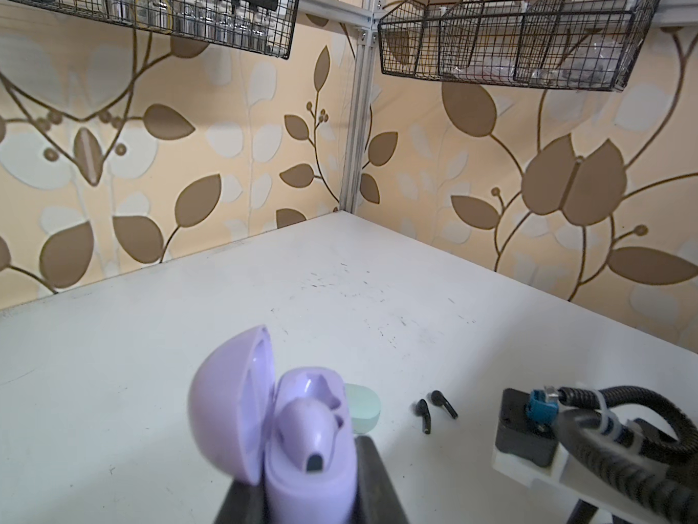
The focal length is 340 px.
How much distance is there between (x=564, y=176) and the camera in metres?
0.66

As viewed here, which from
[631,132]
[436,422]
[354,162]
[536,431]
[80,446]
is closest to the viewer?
[536,431]

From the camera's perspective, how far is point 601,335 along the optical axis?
559 mm

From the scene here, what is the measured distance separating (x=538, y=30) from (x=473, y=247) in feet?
1.25

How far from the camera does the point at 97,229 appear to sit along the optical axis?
49.6 centimetres

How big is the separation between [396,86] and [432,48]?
0.13 m

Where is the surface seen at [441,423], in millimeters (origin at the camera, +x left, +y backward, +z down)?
(-94, -369, 157)

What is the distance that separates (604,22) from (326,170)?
1.798ft

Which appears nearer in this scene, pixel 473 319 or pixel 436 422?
pixel 436 422

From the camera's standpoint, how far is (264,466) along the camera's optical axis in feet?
0.24

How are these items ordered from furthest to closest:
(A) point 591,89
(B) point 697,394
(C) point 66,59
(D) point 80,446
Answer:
1. (A) point 591,89
2. (B) point 697,394
3. (C) point 66,59
4. (D) point 80,446

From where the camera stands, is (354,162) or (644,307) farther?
(354,162)

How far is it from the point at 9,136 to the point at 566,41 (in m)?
0.80

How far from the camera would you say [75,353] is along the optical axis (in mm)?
369

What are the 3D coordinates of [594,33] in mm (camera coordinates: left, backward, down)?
(-363, -556, -320)

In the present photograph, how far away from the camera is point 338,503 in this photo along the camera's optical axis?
0.219 feet

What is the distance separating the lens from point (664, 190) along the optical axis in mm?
584

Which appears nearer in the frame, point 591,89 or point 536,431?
point 536,431

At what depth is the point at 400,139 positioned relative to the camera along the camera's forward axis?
838mm

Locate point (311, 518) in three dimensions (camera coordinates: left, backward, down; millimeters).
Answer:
(7, -65, 46)

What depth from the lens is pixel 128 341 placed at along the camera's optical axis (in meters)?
0.40

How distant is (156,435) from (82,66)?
1.470ft

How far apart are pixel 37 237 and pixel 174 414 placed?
13.32 inches
